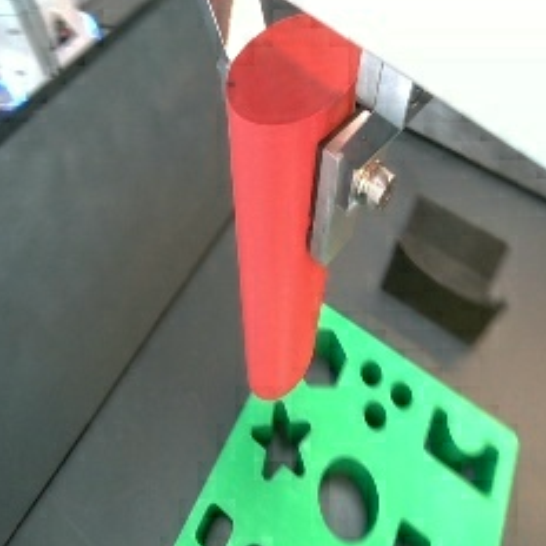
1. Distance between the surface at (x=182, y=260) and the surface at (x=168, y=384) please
That's roughly 11.8 centimetres.
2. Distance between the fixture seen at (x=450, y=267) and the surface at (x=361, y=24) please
That's roughly 44.7 centimetres.
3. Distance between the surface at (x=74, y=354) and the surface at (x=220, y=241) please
That's roughly 20.6 centimetres.
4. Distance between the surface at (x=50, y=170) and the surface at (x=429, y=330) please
That's roughly 44.2 centimetres.
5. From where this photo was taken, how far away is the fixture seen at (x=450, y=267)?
I'd estimate 47.4 centimetres.
